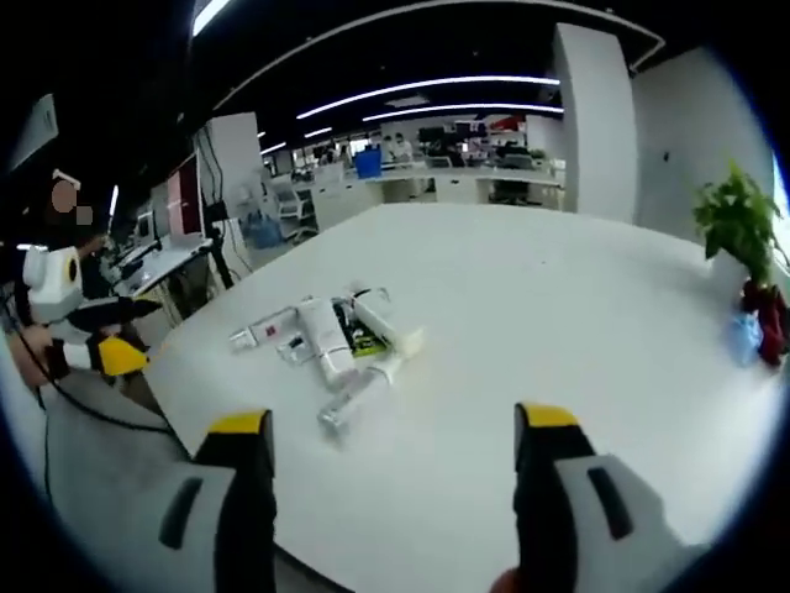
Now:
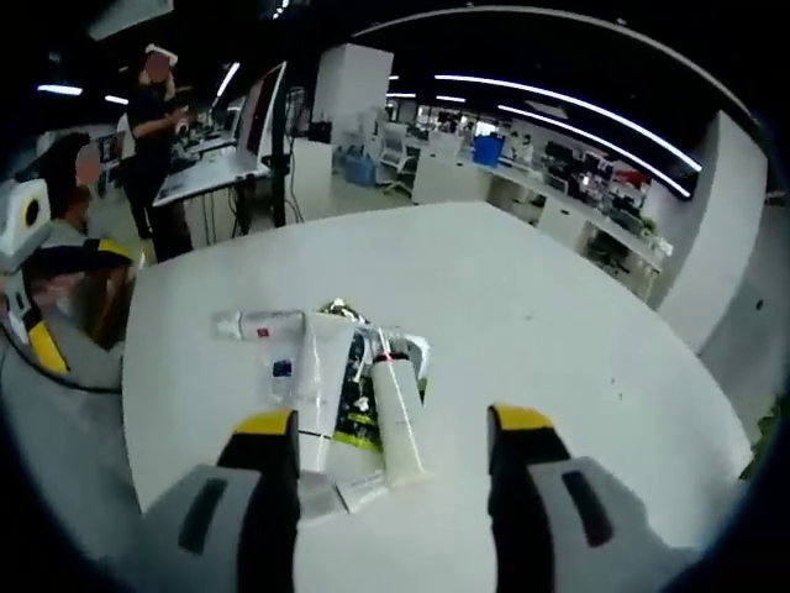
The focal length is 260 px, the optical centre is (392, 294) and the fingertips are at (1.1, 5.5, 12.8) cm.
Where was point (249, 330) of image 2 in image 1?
[260, 332]
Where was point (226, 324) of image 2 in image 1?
[241, 336]
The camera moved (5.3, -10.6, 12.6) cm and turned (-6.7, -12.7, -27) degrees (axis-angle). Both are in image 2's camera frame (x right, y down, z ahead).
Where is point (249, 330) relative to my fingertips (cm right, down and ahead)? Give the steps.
In image 1: (260, 332)
Lens distortion: large, but it has little effect on this depth
Corrected for the turn = (260, 332) rotated by (6.7, 12.7, 27) degrees = (328, 254)
Disparity in x = 328 - 249 = 79 px
Pixels from centre = 328 - 392 = -64 px
Depth = (focal length · move right - pixels from centre · move ahead) / disparity = (260 · 5.3 - (-64) · 12.6) / 79 = (1378 - (-806.4)) / 79 = 2184.4 / 79 = 27.7 cm
Right of the camera ≈ -17.2 cm
Down from the camera ≈ 4.3 cm
Offset = (right, down, depth) - fingertips = (-17.2, 4.3, 27.7) - (1.1, 5.5, 12.8) = (-18.3, -1.2, 14.9) cm
Would closing now pinch that exact spot? no
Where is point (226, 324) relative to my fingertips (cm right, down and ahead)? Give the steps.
In image 1: (241, 336)
Lens distortion: large, but it has little effect on this depth
Corrected for the turn = (241, 336) rotated by (6.7, 12.7, 27) degrees = (313, 250)
Disparity in x = 313 - 226 = 87 px
Pixels from centre = 313 - 392 = -79 px
Depth = (focal length · move right - pixels from centre · move ahead) / disparity = (260 · 5.3 - (-79) · 12.6) / 87 = (1378 - (-995.4)) / 87 = 2373.4 / 87 = 27.3 cm
Right of the camera ≈ -20.6 cm
Down from the camera ≈ 3.7 cm
Offset = (right, down, depth) - fingertips = (-20.6, 3.7, 27.3) - (1.1, 5.5, 12.8) = (-21.7, -1.8, 14.5) cm
Would closing now pinch that exact spot? no
